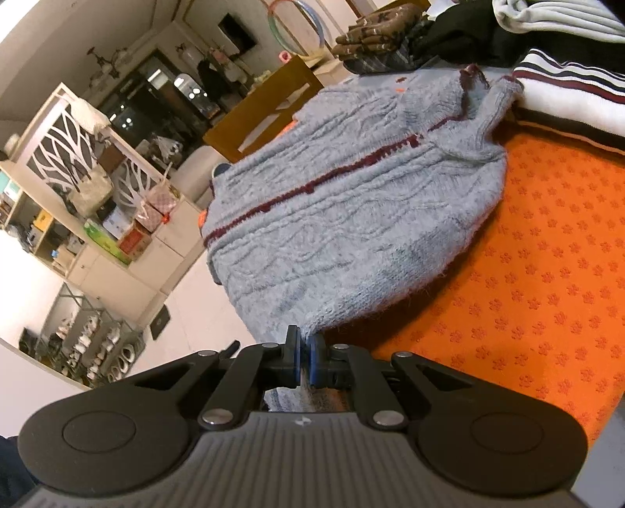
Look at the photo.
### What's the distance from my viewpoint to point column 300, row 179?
48.3cm or so.

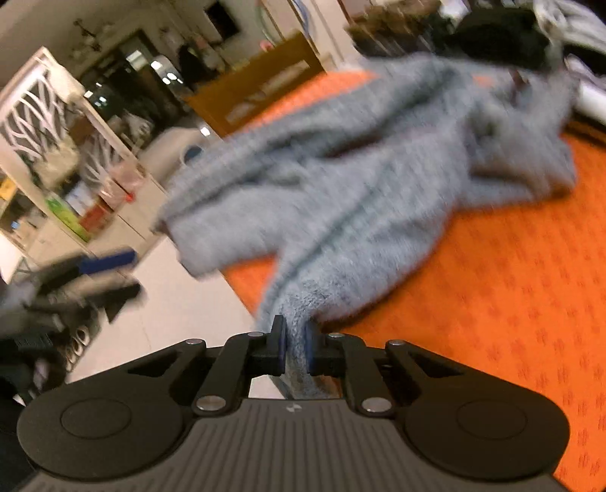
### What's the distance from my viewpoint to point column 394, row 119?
32.3cm or so.

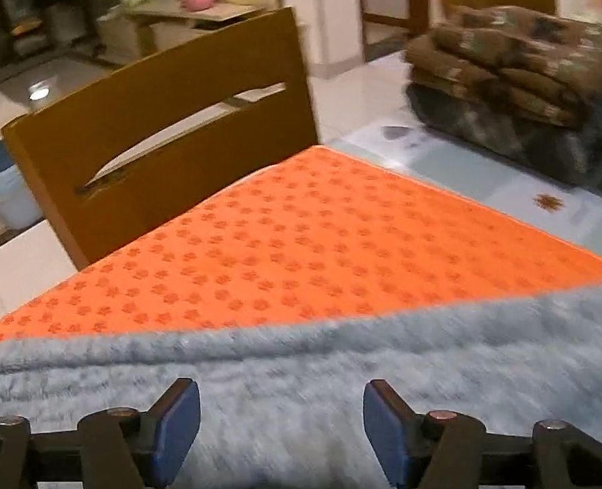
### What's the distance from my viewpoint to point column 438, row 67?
49.1cm or so.

